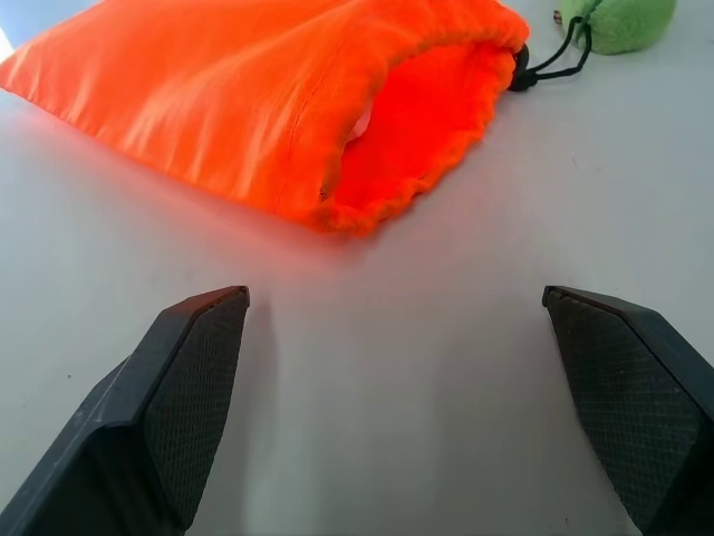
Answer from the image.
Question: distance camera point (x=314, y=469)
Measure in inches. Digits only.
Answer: 3.5

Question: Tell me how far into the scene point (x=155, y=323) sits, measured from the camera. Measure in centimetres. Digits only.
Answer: 7.4

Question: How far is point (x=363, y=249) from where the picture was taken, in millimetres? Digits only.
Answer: 123

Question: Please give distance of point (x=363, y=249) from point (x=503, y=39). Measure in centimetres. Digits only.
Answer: 8.9

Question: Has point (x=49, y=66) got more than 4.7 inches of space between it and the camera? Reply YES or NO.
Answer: YES.

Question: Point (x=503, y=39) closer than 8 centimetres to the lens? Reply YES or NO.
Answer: NO.

